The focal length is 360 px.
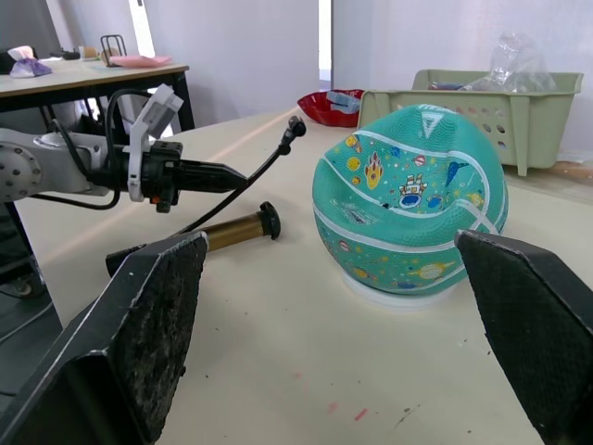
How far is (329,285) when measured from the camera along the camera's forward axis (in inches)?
13.74

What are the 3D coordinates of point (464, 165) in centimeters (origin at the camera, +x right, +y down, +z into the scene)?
(12.3, -4.0, 26.4)

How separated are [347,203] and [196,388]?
0.191m

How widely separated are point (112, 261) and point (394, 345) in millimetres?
281

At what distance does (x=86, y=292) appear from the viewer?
35.4 cm

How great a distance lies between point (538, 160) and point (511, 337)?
1.685 ft

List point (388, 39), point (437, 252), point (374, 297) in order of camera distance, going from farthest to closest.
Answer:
point (388, 39), point (374, 297), point (437, 252)

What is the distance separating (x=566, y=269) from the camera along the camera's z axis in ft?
0.229

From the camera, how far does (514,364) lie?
2.99 inches

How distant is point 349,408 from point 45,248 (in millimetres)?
398

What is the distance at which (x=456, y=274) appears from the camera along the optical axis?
10.97 inches

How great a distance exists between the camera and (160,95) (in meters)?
0.333

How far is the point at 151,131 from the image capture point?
0.342 meters

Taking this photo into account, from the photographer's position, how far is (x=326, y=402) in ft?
0.797

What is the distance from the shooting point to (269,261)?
1.254ft

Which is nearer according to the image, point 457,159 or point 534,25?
point 457,159

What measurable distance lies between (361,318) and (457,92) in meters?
0.358

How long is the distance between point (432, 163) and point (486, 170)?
5.8cm

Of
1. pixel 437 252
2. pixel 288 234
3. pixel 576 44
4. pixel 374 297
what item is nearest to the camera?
pixel 437 252

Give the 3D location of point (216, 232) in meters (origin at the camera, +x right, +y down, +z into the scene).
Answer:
(-0.089, 0.014, 0.402)

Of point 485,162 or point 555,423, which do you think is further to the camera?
point 485,162

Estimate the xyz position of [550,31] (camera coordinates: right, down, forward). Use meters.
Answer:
(0.449, -0.332, 0.633)

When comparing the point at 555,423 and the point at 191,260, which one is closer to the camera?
the point at 555,423
